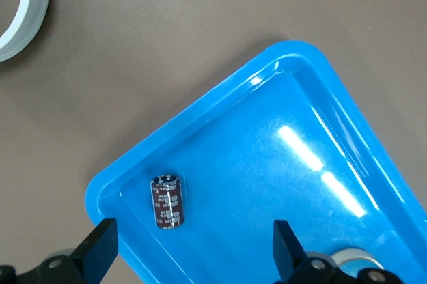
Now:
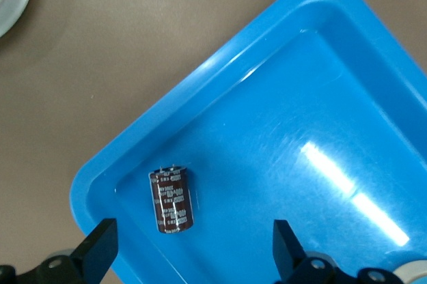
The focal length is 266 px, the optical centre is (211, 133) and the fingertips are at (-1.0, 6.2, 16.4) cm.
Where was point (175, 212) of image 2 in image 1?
[171, 213]
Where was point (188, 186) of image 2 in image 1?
[180, 192]
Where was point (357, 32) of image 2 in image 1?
[320, 82]
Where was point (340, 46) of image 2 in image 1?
[308, 88]
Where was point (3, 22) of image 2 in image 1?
[18, 43]
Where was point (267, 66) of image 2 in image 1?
[251, 97]
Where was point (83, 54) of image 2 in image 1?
[92, 76]
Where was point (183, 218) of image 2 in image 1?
[177, 217]
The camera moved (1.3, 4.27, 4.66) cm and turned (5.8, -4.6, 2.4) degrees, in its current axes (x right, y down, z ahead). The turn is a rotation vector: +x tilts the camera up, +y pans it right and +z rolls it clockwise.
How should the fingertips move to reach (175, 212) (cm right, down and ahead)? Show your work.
Same point in image 1: (171, 213)
Lens distortion: small
With the camera's turn undone = (171, 213) rotated by (-5.8, 4.6, -2.4) degrees = (196, 244)
Parallax in y = 244 - 212 = 32 px
Pixels from centre = 244 - 133 = 111 px
Depth = (focal length × move down - pixels from centre × move ahead) / parallax = (266 × 4.27 - 111 × 4.66) / 32 = (1135.82 - 517.26) / 32 = 618.56 / 32 = 19.3 cm
Right of the camera = (x - centre x) × depth / focal length = (175 - 211) × 19.3 / 266 = -2.6 cm
Down from the camera = (y - centre y) × depth / focal length = (212 - 133) × 19.3 / 266 = 5.7 cm
From the fingertips = (right, down, depth) - fingertips = (-2.6, 5.7, 19.3) - (-1.0, 6.2, 16.4) = (-1.6, -0.5, 2.9) cm
Is that point where the fingertips would close? no
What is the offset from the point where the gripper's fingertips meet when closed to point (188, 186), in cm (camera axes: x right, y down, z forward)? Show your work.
Same point in image 1: (180, 192)
Lens distortion: small
With the camera's turn undone = (180, 192) rotated by (-5.8, 4.6, -2.4) degrees = (204, 221)
Parallax in y = 221 - 186 = 35 px
Pixels from centre = 221 - 133 = 88 px
Depth = (focal length × move down - pixels from centre × move ahead) / parallax = (266 × 4.27 - 88 × 4.66) / 35 = (1135.82 - 410.08) / 35 = 725.74 / 35 = 20.7 cm
Right of the camera = (x - centre x) × depth / focal length = (188 - 211) × 20.7 / 266 = -1.8 cm
Down from the camera = (y - centre y) × depth / focal length = (186 - 133) × 20.7 / 266 = 4.1 cm
From the fingertips = (right, down, depth) - fingertips = (-1.8, 4.1, 20.7) - (-1.0, 6.2, 16.4) = (-0.8, -2.1, 4.3) cm
Is that point where the fingertips would close? no
